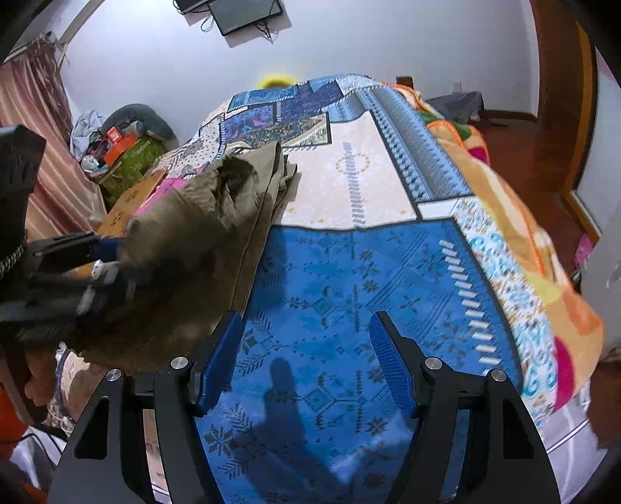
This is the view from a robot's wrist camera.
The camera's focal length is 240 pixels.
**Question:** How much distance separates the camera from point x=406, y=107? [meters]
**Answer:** 0.373 meters

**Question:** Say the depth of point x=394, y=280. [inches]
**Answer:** 7.7 inches

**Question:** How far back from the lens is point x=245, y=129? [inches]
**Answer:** 25.5 inches

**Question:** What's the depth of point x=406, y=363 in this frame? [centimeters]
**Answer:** 7.2 centimeters

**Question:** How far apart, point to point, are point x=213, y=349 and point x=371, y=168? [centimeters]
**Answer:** 32.2 centimeters

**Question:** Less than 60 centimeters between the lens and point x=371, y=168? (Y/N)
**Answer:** Y

